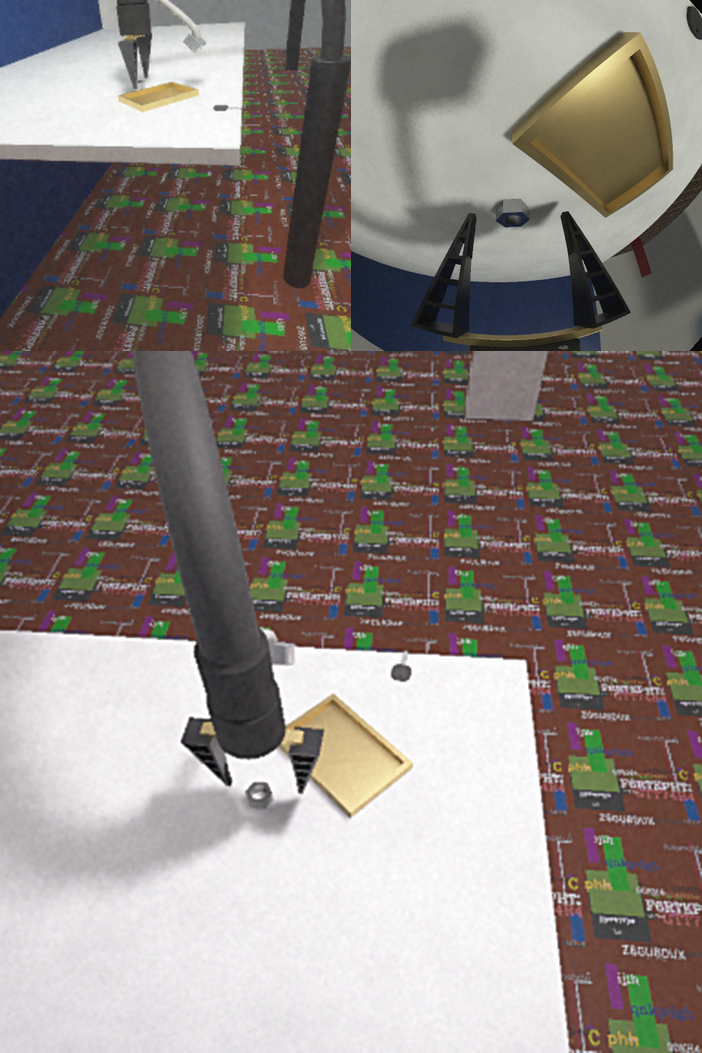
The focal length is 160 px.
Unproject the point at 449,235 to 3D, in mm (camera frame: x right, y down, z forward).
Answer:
(-98, 80, 176)

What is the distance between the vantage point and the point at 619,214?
0.182 meters

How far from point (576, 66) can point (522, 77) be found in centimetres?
2.8

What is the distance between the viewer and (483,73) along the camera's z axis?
0.205 ft

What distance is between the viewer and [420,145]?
0.084 m

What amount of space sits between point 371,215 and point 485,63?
243mm

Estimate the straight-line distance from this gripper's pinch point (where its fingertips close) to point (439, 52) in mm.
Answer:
125

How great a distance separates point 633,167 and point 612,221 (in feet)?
0.354

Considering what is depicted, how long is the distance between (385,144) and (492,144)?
0.261 feet

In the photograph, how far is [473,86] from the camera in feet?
0.218

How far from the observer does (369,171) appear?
0.293ft

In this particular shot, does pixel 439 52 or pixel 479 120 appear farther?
pixel 479 120

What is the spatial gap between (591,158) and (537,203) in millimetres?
62

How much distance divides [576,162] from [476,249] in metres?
0.194

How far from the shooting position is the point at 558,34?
0.052m

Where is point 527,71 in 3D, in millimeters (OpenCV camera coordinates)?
(1, -51, 65)

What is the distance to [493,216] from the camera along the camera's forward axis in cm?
14.8

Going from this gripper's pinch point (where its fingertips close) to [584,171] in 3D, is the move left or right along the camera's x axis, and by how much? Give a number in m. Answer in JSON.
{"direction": "right", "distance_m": 0.049}

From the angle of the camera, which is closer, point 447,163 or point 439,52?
point 439,52

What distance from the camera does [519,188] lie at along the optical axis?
12.3cm

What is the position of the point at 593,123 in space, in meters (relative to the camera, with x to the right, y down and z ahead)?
(0.041, -0.031, 0.085)

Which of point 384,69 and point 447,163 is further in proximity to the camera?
point 447,163

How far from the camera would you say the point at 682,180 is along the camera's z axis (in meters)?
0.157

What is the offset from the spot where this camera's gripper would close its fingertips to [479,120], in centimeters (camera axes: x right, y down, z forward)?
(-2.0, -6.4, -4.6)
